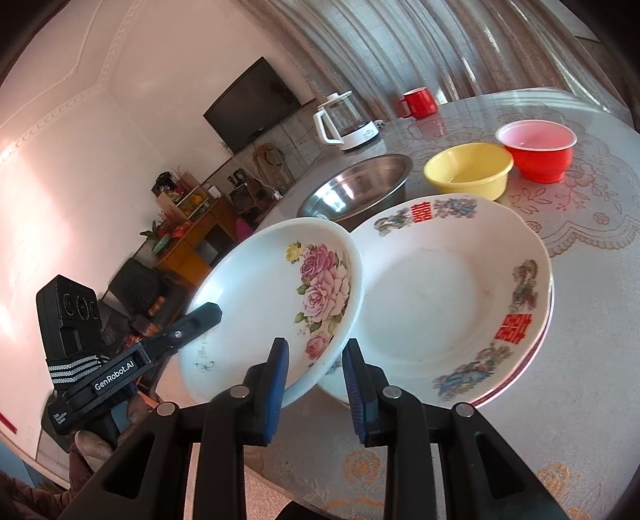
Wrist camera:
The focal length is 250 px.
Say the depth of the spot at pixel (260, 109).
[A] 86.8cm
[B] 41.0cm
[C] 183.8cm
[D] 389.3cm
C
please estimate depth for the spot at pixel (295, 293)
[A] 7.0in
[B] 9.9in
A
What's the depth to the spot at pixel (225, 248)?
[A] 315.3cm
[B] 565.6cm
A
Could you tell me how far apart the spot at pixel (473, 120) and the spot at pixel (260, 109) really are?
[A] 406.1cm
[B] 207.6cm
B
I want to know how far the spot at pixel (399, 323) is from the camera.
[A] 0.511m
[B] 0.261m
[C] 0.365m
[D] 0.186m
D
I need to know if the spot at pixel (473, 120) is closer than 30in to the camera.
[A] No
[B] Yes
B
